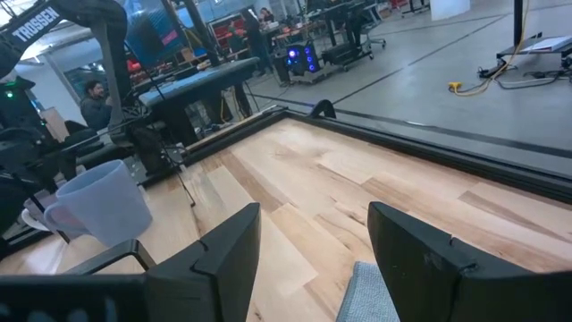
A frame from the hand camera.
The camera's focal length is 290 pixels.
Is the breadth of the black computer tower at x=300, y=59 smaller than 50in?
yep
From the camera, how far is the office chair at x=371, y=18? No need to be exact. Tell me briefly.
That's 214in.
